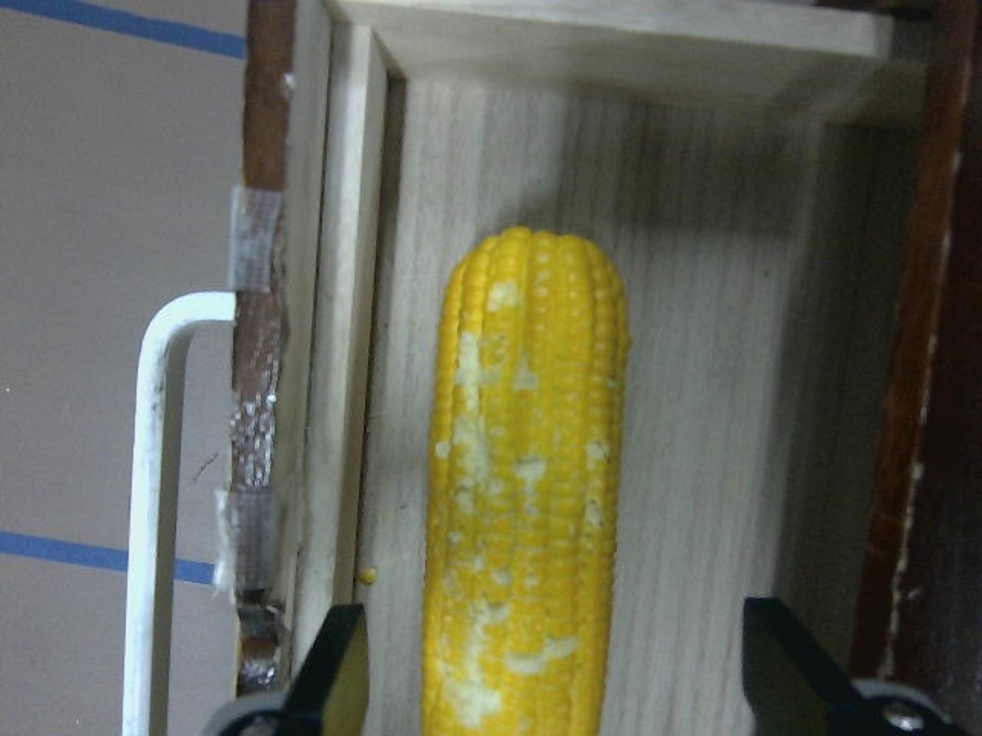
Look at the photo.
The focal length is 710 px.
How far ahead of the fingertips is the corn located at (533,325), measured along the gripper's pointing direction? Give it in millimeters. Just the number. 20
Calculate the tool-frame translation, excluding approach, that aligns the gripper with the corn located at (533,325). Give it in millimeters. left: 3 / up: 67
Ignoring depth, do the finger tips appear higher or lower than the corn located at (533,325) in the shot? lower
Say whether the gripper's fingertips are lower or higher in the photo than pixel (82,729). higher
